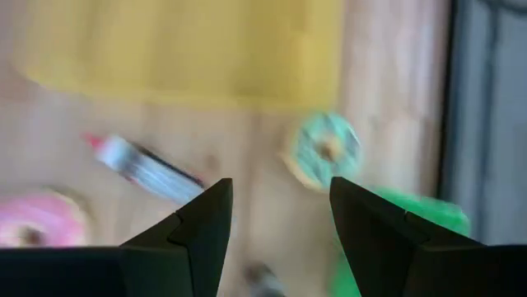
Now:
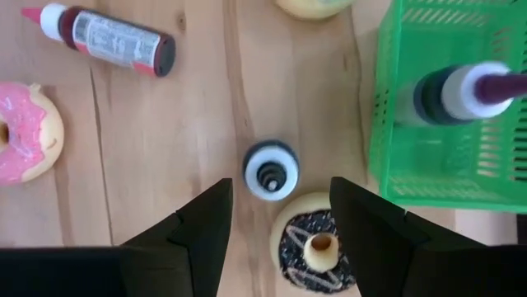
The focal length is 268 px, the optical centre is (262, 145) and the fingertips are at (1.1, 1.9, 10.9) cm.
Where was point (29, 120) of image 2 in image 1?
[67, 235]
